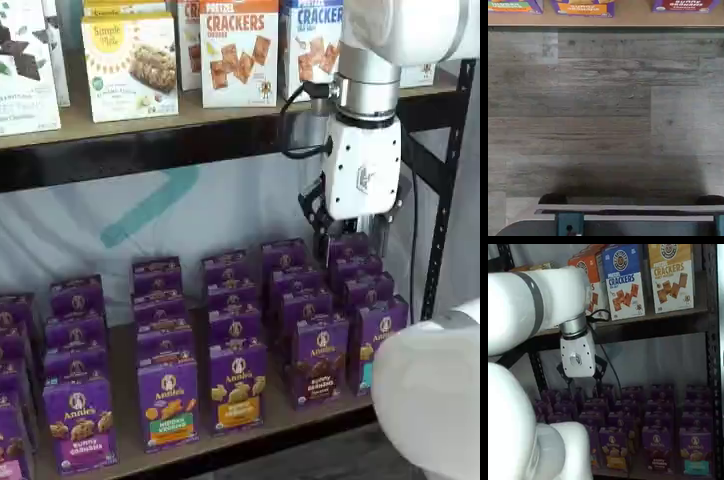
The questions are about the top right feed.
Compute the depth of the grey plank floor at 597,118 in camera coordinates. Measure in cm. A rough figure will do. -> The camera is 79 centimeters from the grey plank floor at 597,118.
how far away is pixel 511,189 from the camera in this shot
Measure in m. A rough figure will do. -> Roughly 0.80 meters.
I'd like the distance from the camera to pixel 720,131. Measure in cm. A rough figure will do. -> Maybe 79 centimeters.
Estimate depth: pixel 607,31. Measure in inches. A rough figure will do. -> It's roughly 31 inches from the lens.
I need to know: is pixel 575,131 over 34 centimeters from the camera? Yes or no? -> Yes
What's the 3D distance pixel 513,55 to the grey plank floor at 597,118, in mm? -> Around 280 millimeters.
